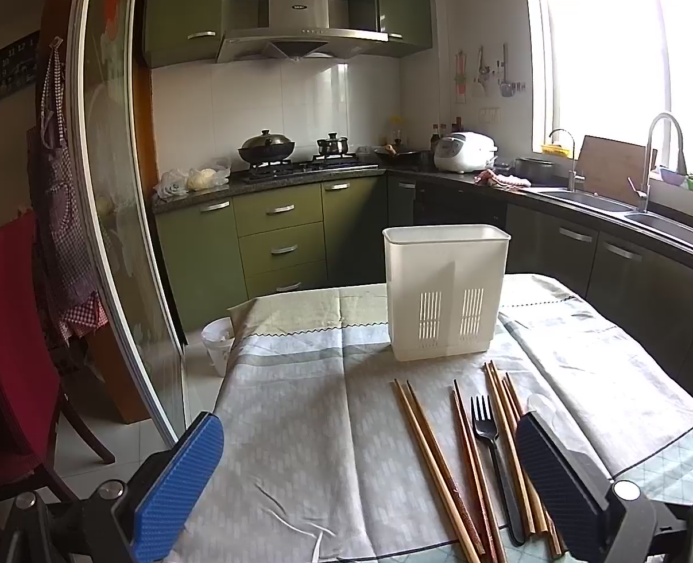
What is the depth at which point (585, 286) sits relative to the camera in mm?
950

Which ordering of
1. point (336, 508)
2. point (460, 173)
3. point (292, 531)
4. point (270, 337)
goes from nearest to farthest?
point (292, 531) → point (336, 508) → point (270, 337) → point (460, 173)

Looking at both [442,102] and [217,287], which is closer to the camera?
[217,287]

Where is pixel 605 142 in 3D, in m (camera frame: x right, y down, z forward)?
(1.150, -0.677, 1.198)

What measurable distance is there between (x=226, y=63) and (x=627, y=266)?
7.544ft

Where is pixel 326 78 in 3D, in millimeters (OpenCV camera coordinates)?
(-150, -1384, 2125)

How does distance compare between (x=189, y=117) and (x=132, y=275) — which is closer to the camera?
(x=132, y=275)

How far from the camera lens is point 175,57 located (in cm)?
156.9

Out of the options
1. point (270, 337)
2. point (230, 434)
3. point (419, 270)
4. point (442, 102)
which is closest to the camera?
point (230, 434)

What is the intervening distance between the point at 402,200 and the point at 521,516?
1.76 meters

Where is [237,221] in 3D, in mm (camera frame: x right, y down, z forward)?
(-548, -307, 1709)

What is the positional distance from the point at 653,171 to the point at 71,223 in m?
2.12

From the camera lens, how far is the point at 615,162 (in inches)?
45.43

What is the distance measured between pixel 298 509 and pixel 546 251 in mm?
1149

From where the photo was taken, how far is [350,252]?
2.04 m

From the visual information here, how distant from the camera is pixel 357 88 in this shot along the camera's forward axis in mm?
2232

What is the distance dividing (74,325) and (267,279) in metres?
1.07

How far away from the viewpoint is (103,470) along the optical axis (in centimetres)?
100.2

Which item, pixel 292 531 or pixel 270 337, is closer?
pixel 292 531

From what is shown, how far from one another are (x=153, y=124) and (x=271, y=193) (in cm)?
97.0

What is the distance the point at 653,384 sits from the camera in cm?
32.3

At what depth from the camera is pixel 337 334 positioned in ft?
1.66

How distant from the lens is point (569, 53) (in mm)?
1285
